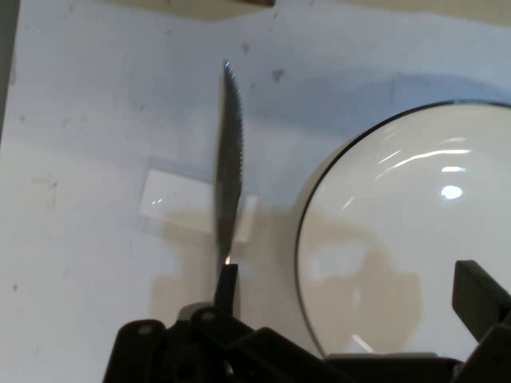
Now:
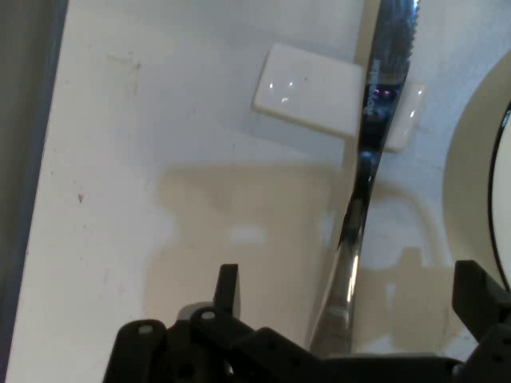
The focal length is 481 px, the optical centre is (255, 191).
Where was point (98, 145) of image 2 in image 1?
[27, 246]
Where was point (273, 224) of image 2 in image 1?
[162, 300]
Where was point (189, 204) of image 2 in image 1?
[98, 288]
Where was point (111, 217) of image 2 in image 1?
[38, 302]
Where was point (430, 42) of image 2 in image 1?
[263, 162]
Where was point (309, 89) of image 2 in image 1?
[177, 201]
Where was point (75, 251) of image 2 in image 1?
[12, 330]
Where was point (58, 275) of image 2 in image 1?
[0, 350]
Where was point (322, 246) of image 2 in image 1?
hidden
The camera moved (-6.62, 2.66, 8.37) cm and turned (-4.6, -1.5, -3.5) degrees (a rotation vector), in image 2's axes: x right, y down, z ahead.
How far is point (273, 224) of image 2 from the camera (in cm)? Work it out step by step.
Match in image 1: (162, 300)
Lens distortion: small
With the camera's turn undone = (162, 300) rotated by (4.6, 1.5, 3.5) degrees = (171, 254)
Disparity in x = 171 - 273 = -102 px
Pixels from centre = 171 - 255 = -84 px
Depth = (focal length * move right - pixels from centre * move ahead) / disparity = (481 * (-6.62) - (-84) * 8.37) / (-102) = (-3184.22 - (-703.08)) / (-102) = -2481.14 / (-102) = 24.3 cm
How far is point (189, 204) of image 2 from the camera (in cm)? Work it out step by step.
Match in image 1: (98, 288)
Lens distortion: small
With the camera's turn undone = (98, 288) rotated by (4.6, 1.5, 3.5) degrees = (109, 239)
Disparity in x = 109 - 189 = -80 px
Pixels from centre = 109 - 255 = -146 px
Depth = (focal length * move right - pixels from centre * move ahead) / disparity = (481 * (-6.62) - (-146) * 8.37) / (-80) = (-3184.22 - (-1222.02)) / (-80) = -1962.2 / (-80) = 24.5 cm
